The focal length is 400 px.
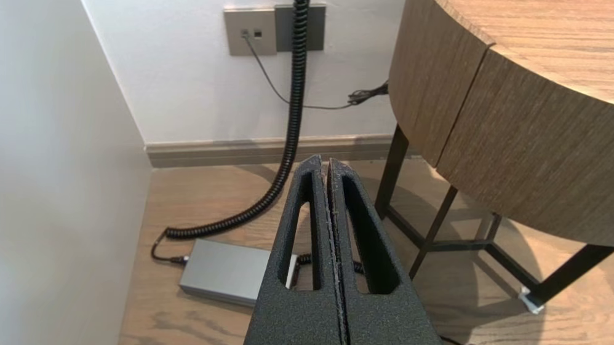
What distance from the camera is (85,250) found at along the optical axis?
1.959 feet

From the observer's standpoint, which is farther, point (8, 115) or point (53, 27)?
point (53, 27)

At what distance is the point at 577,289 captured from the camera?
0.783 metres

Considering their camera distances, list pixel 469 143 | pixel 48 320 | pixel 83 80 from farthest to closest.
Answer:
pixel 83 80
pixel 48 320
pixel 469 143

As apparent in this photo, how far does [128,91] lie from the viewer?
768 mm

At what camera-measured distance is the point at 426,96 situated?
0.386 metres

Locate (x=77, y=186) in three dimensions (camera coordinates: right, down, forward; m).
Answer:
(-0.344, 0.021, 0.580)

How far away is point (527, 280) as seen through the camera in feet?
2.409

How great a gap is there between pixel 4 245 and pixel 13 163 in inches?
3.66

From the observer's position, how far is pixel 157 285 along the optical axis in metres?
0.764

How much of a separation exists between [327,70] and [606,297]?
68.9cm

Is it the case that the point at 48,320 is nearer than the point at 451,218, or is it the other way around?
the point at 48,320

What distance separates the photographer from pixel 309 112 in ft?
2.806

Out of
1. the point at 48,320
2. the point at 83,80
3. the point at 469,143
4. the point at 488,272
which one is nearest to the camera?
the point at 469,143

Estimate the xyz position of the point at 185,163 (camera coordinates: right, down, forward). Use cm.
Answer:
(-29.0, -2.2, 93.8)

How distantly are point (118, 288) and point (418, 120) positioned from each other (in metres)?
0.608

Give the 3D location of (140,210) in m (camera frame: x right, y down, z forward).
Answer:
(-0.358, 0.080, 0.840)

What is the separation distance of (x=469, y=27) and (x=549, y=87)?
76 millimetres

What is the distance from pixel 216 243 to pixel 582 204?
1.946 feet

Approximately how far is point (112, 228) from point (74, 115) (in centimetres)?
21.9

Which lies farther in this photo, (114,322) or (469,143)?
(114,322)

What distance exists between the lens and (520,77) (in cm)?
29.6

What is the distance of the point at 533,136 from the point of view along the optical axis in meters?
0.314
